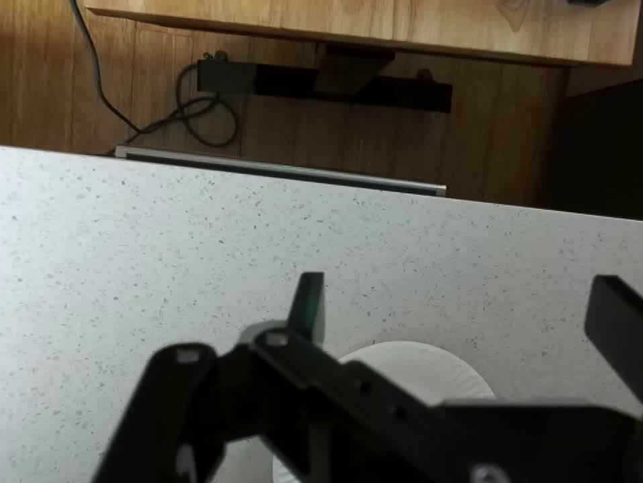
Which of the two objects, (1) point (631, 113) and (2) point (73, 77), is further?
(2) point (73, 77)

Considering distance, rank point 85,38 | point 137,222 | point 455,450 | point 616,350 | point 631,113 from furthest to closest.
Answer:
point 85,38, point 631,113, point 137,222, point 616,350, point 455,450

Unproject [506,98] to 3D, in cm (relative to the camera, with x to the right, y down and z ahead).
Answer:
(53.7, -41.3, 138.4)

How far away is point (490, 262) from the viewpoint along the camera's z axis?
45.9 centimetres

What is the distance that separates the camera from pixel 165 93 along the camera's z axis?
1360 millimetres

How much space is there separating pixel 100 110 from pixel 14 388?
1.077 metres

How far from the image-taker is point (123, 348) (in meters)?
0.447

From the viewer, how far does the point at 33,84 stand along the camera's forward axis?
1345 millimetres

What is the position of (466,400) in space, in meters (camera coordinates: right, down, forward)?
(0.131, 0.143, 0.432)

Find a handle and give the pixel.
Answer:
(279,170)

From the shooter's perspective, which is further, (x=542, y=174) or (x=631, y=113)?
(x=542, y=174)

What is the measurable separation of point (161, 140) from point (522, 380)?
1.167m

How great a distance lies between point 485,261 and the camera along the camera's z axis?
45.9cm

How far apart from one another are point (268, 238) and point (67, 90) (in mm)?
1162

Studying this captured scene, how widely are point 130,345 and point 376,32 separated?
0.407m

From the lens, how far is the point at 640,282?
0.470 meters

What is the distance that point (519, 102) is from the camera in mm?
1386

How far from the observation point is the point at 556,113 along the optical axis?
1.367 metres
